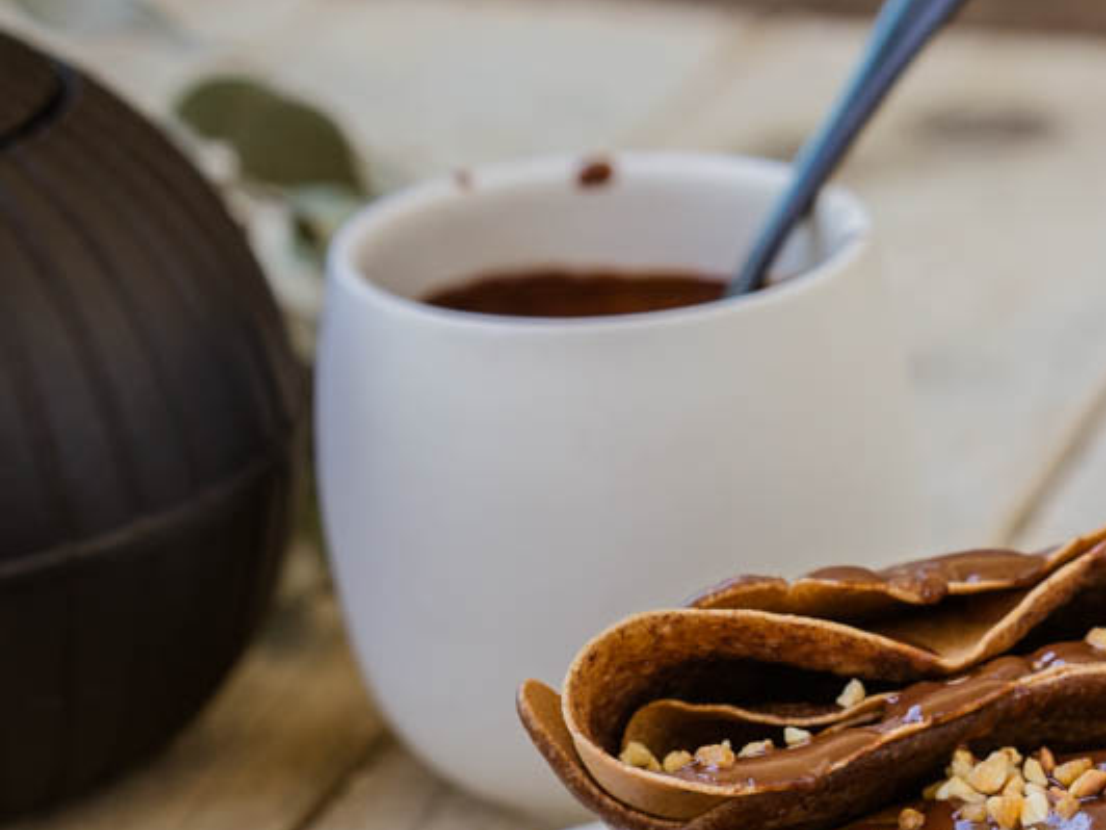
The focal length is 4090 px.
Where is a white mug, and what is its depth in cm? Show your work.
Pixel: (587, 433)
Opposite edges: (341, 604), (867, 234)
Size in the image = √((867 - 341)² + (604 - 234)²) = 643 px
Physical size ≈ 9.8 cm
Depth = focal length × physical size / size in the image = 4090 × 9.8 / 643 = 62.3 cm
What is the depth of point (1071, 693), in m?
0.541
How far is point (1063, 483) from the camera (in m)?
0.783
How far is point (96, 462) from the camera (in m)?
0.611
